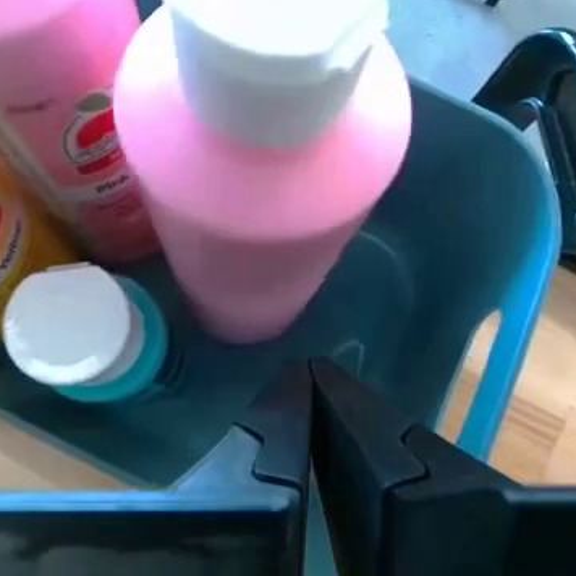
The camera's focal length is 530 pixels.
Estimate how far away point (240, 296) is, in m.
0.123
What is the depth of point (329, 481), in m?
0.085
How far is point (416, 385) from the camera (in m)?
0.187
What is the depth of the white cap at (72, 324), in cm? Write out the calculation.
Actual size ≈ 2.5 cm
Edge pixels: (71, 266), (75, 384)
Size in the image = √((75 − 71)² + (384 − 266)²) = 118 px
Distance from the camera = focal length × actual size / size in the image = 530 × 2.5 / 118 = 11.2 cm
